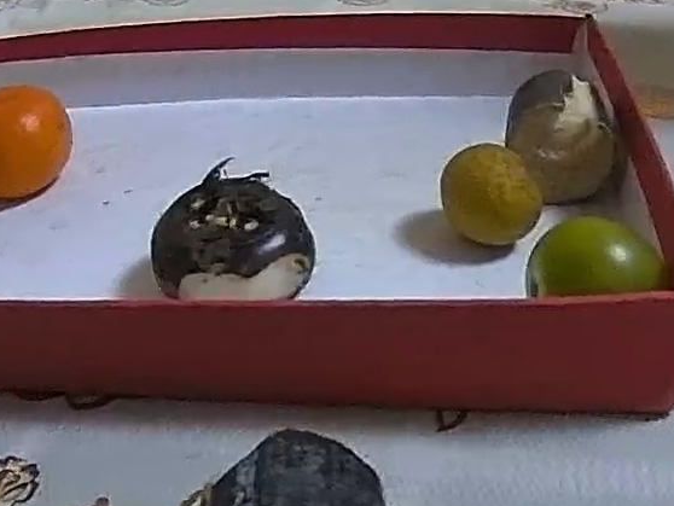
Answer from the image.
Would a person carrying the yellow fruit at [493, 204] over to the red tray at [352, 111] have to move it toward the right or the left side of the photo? left
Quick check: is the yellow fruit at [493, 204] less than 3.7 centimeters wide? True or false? true
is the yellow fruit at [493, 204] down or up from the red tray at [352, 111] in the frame down
